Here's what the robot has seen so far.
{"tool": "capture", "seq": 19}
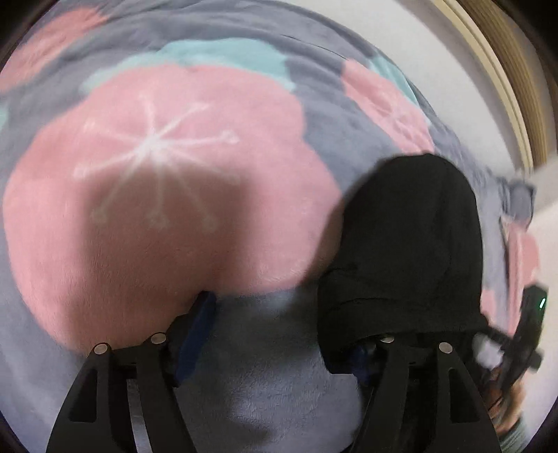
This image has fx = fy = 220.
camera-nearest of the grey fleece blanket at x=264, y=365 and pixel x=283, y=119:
grey fleece blanket at x=264, y=365
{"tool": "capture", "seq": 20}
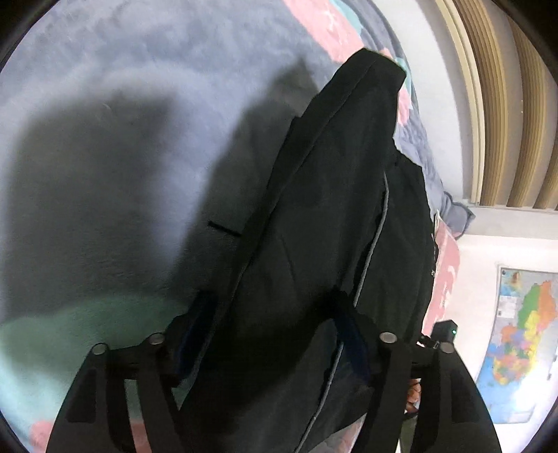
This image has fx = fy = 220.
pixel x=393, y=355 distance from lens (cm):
5.6
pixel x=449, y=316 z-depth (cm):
72.8
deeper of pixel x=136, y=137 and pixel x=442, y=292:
pixel x=442, y=292
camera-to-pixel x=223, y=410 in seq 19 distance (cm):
7.7
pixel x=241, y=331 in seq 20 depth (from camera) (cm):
9.0
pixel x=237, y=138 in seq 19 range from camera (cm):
12.1
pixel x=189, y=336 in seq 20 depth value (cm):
7.0
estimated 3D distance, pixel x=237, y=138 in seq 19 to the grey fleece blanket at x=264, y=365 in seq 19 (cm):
13.0
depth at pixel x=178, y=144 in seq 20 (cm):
9.3
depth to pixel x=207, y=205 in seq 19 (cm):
10.4
